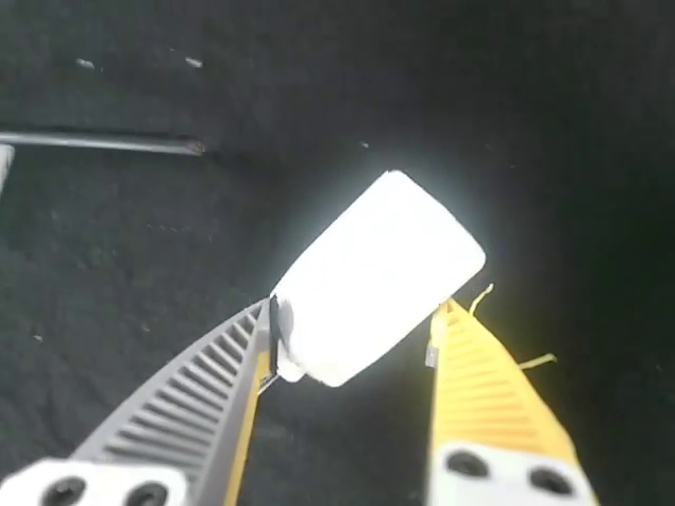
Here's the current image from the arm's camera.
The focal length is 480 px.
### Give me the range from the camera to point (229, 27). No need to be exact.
12 centimeters, roughly.

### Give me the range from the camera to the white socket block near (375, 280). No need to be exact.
11 centimeters, roughly.

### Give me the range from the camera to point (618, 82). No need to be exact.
13 centimeters, roughly.

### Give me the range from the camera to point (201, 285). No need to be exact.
13 centimeters, roughly.

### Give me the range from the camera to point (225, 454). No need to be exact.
8 centimeters, roughly.

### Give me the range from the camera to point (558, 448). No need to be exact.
8 centimeters, roughly.

